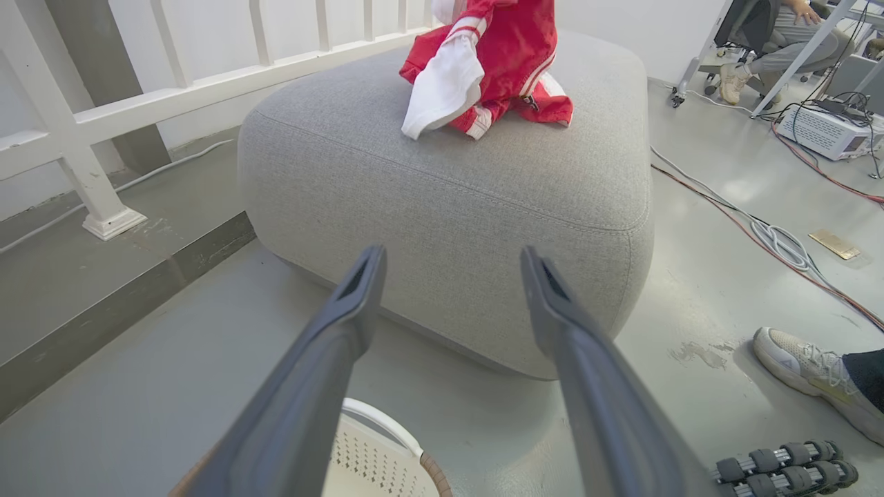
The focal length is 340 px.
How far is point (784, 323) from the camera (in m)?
0.683
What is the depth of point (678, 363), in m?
0.580
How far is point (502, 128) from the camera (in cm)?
38.4
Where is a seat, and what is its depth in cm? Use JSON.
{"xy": [448, 192], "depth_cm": 34.2}
